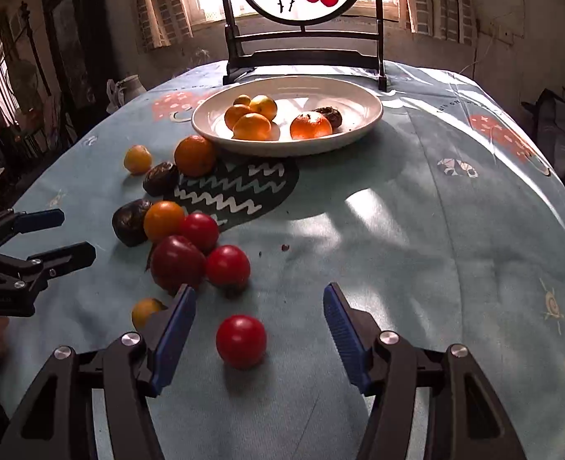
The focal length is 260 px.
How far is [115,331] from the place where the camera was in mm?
149

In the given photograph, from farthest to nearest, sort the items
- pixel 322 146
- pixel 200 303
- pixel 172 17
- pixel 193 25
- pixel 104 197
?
pixel 193 25 > pixel 172 17 > pixel 104 197 > pixel 322 146 > pixel 200 303

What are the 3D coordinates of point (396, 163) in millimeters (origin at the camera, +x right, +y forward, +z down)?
(122, 245, -68)

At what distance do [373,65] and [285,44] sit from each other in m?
0.734

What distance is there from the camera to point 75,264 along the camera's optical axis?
0.432 ft

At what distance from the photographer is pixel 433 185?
0.215m

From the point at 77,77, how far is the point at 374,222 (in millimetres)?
1962

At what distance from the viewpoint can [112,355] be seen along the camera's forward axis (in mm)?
60

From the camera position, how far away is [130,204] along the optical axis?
0.693ft

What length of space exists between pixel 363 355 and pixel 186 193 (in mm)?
234

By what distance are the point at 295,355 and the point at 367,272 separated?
0.073 m

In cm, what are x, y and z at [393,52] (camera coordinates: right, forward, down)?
(50.9, 84.9, -77.2)

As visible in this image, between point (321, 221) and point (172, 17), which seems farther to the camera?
point (172, 17)

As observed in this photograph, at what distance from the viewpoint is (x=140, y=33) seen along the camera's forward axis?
84.6cm

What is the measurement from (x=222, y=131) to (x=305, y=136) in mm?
129

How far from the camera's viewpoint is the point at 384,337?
0.078 m

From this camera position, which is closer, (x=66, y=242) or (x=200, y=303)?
(x=200, y=303)

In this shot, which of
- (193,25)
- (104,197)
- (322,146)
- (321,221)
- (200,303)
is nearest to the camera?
(200,303)

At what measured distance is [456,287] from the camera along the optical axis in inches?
5.72

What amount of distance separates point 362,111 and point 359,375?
0.340 m

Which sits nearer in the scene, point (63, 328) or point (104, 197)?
point (63, 328)

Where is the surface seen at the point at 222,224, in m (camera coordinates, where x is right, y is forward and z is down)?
(-0.052, 0.218, -0.005)

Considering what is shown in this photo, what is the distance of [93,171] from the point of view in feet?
1.026
